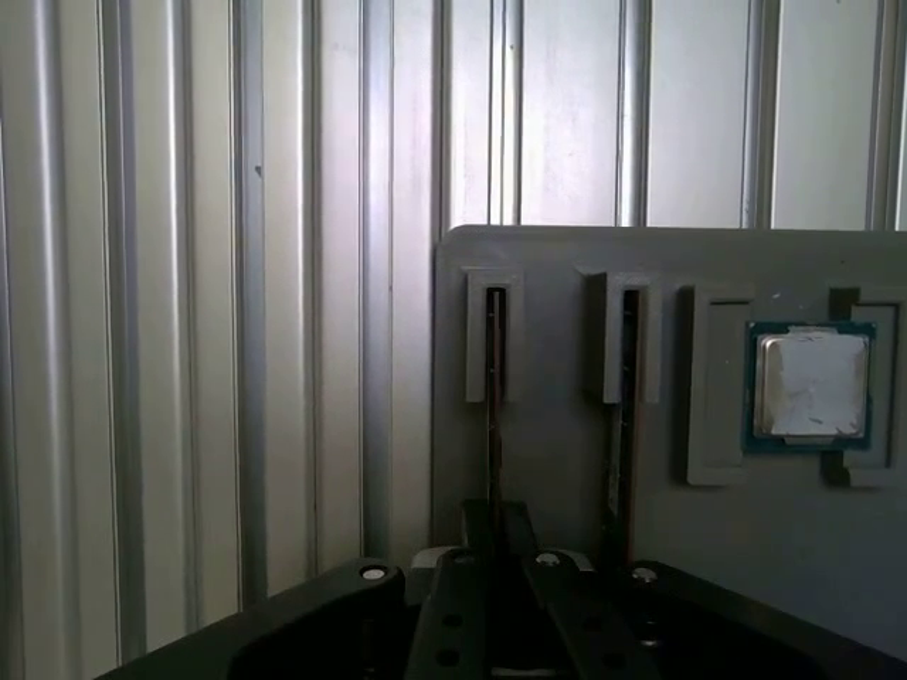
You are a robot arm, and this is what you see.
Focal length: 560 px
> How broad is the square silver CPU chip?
1.2 inches
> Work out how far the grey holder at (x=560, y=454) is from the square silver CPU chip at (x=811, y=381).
2.9 inches
